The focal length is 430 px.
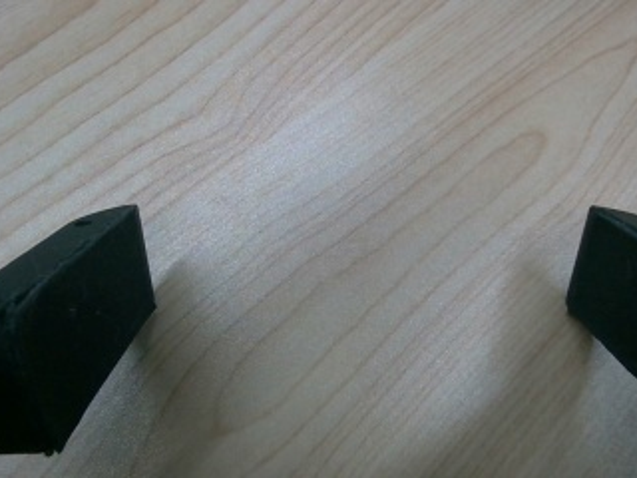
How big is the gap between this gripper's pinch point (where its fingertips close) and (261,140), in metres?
0.03

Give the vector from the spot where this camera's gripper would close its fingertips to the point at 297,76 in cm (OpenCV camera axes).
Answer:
(-1.4, -4.0, 1.1)

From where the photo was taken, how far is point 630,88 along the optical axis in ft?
0.38

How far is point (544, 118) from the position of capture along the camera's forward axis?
112 mm

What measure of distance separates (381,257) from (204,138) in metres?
0.06

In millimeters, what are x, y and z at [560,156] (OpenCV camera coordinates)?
(62, -21, 108)

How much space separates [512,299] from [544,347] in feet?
0.04

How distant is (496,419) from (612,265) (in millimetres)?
38

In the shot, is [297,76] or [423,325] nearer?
[423,325]

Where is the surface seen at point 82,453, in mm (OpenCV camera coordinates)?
(-46, 42, 85)

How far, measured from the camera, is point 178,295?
3.81 inches

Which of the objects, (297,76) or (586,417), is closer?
(586,417)

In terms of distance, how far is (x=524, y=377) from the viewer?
0.09 m

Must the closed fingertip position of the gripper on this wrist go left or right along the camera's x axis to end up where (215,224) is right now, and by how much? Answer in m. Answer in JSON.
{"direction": "left", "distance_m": 0.032}

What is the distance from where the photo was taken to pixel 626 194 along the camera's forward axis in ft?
0.34

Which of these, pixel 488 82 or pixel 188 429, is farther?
pixel 488 82

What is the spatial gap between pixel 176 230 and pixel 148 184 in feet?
0.05

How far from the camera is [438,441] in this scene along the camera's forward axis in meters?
0.09

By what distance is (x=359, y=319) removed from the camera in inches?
3.70

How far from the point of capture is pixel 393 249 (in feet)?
0.33

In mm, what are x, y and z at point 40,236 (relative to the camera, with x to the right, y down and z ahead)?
(-65, -1, 103)

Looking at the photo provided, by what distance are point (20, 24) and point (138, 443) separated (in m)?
0.12

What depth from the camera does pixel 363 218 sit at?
0.337 feet

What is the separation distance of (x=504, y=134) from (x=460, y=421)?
71mm

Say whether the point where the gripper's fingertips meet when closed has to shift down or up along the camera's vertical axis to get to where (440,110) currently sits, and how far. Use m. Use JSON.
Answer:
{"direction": "up", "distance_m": 0.030}
